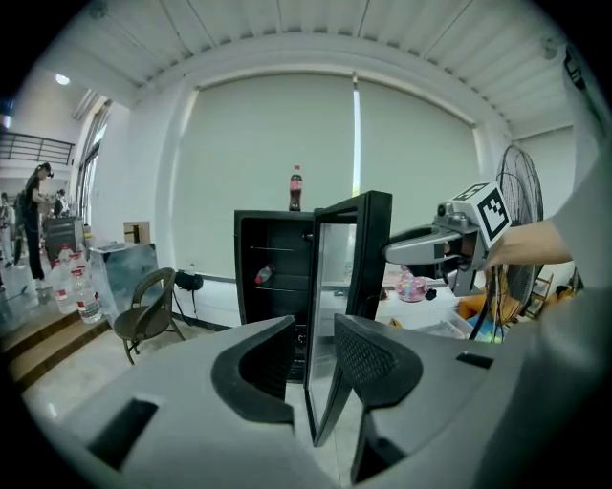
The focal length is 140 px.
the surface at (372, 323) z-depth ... 91 millimetres.
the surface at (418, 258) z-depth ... 153 millimetres.
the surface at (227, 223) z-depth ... 1168 millimetres.
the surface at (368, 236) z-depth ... 175 millimetres.
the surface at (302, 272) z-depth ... 946 millimetres.
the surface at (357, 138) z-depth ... 1048 millimetres.
